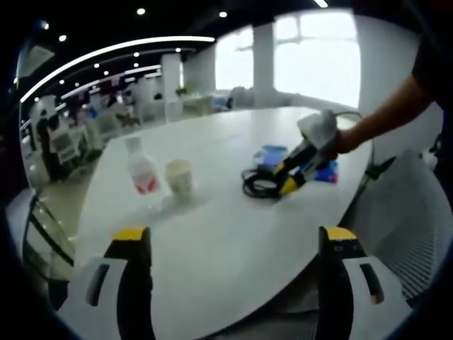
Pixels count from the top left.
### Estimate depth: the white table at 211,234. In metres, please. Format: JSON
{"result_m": 0.261}

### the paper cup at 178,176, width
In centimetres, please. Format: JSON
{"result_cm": 5.7}

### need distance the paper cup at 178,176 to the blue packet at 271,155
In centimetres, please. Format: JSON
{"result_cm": 32.5}

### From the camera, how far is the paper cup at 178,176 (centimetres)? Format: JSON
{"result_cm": 30.1}

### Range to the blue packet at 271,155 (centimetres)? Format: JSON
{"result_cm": 50.5}

